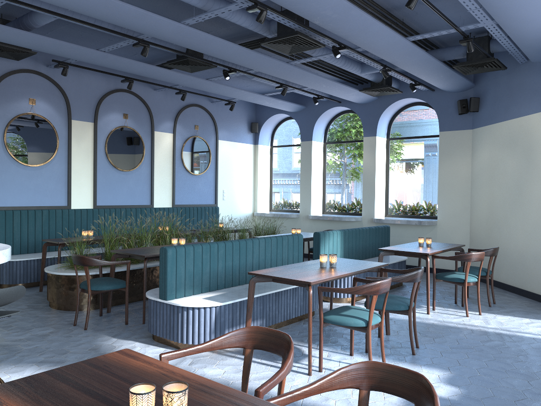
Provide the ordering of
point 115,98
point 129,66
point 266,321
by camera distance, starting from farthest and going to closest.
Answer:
point 115,98 > point 129,66 > point 266,321

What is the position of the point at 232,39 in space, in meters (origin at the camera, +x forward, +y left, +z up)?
(7.45, 0.61, 2.59)

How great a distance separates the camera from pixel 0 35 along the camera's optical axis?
5864 millimetres

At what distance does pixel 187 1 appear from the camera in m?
5.18

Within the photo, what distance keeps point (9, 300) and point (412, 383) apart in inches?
81.8

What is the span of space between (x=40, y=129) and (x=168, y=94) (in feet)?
9.19

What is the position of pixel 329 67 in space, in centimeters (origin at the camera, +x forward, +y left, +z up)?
(860, -108, 248)

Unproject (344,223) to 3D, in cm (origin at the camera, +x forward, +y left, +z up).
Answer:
(1014, -161, -44)

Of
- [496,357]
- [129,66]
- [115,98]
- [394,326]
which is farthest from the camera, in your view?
[115,98]

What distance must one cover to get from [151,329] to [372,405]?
2.29 metres

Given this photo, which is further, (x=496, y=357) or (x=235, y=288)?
(x=235, y=288)

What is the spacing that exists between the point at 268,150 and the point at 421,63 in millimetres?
5680

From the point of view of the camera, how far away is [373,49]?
6200mm

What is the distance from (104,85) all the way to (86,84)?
35 centimetres

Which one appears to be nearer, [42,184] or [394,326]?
[394,326]

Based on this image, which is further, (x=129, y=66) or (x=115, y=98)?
(x=115, y=98)

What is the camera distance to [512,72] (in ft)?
23.9

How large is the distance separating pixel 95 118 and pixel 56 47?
2.09 meters

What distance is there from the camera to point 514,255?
720cm

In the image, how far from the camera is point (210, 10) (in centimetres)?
543

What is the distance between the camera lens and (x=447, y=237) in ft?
28.7

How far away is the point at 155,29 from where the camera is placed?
555cm

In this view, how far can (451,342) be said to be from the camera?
15.4ft
